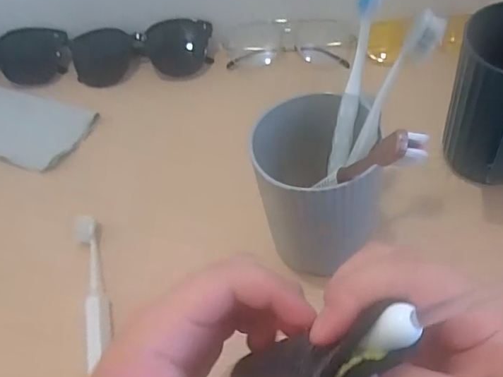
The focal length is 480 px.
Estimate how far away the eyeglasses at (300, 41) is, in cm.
47.7
